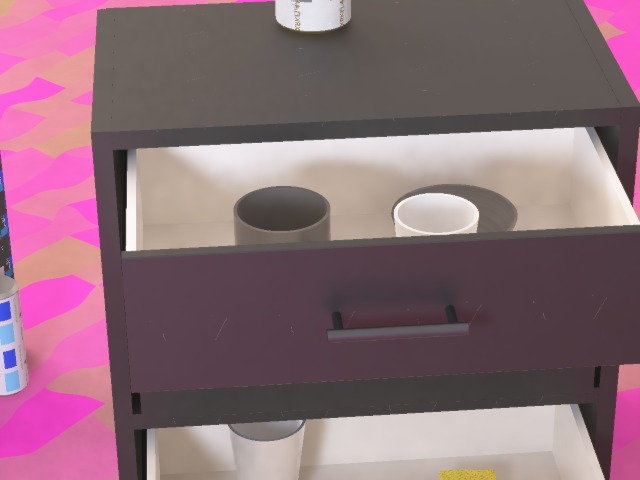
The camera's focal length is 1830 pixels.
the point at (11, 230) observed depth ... 7.8 ft
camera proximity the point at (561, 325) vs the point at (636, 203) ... the point at (561, 325)
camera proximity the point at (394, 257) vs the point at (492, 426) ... the point at (394, 257)
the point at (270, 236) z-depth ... 5.1 ft
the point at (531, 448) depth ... 6.3 ft
